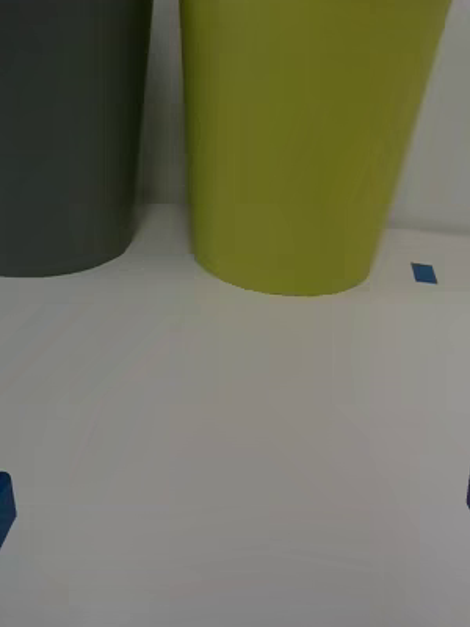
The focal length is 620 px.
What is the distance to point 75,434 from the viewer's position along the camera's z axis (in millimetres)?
323

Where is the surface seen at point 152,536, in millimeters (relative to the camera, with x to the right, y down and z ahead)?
(-36, 98, 270)

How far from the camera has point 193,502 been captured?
0.289 m

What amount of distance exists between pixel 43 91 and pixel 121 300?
150 millimetres

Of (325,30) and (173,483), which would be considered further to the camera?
(325,30)

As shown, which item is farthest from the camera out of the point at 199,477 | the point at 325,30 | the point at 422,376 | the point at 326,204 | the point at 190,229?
the point at 190,229

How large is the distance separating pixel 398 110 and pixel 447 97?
0.176m

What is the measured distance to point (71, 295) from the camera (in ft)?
1.476

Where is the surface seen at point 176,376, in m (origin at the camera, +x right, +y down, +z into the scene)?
(-0.035, 0.038, 0.373)

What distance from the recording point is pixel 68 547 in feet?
0.859

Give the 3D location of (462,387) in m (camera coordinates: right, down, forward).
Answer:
(0.144, 0.047, 0.386)

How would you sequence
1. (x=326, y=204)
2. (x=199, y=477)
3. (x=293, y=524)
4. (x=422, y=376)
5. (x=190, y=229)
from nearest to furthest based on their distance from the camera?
(x=293, y=524) → (x=199, y=477) → (x=422, y=376) → (x=326, y=204) → (x=190, y=229)

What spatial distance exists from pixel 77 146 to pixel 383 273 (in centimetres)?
26.9

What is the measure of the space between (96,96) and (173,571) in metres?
0.308

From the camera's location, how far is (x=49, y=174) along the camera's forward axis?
42.7cm

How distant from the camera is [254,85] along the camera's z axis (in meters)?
0.393

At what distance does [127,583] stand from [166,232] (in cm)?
36.4

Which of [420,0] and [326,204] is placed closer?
[420,0]

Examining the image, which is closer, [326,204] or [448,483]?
[448,483]

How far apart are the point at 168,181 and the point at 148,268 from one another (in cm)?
16.1

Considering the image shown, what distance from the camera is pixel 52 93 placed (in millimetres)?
396

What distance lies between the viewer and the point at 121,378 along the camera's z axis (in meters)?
0.367

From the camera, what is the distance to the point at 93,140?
43.1cm
